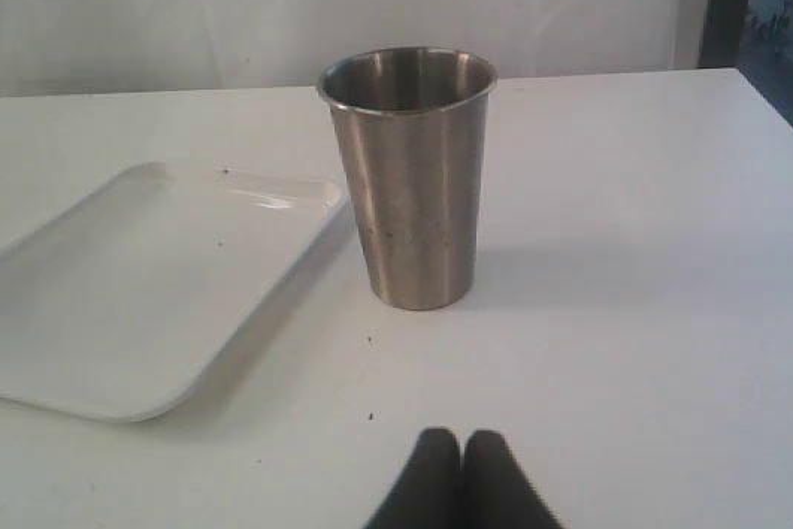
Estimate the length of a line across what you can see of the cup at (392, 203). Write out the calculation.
True size ≈ 13.5 cm
Edge pixels: (382, 298), (410, 49)
Size in the image = √((410 - 382)² + (298 - 49)²) = 251 px
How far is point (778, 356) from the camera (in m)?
0.37
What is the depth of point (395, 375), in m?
0.37
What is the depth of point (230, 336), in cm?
38.7
